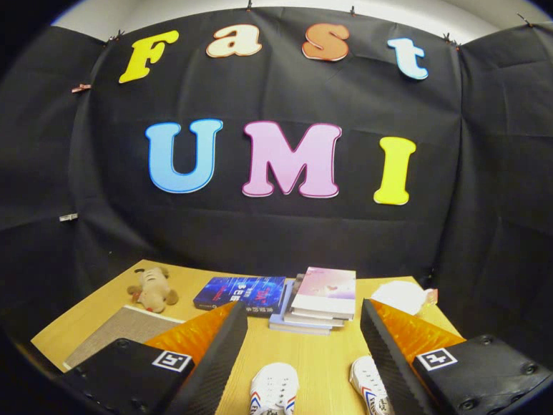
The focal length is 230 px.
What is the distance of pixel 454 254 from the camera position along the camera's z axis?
0.835 meters

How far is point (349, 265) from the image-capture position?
0.908 meters

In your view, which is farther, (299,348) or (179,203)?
(179,203)

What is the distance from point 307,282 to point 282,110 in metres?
0.690

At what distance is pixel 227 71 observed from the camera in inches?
30.85

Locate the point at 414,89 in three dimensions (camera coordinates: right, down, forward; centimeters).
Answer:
(57.7, -60.2, 76.6)

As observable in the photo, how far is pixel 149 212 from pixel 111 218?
259 millimetres

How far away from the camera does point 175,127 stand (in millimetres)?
832

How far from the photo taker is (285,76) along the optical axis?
784 mm

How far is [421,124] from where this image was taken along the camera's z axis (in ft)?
2.609

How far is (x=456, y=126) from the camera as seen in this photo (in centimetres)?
78.4

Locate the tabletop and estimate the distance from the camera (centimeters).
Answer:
(317, 364), 40.5 centimeters

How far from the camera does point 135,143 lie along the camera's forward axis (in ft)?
2.791

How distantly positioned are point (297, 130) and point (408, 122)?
1.544ft

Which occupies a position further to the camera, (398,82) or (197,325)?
(398,82)

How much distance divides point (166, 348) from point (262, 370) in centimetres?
43.2

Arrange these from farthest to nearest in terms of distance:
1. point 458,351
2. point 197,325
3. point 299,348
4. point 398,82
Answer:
point 398,82, point 299,348, point 197,325, point 458,351

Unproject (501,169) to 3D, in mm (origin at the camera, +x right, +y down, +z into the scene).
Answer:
(888, -181, 605)
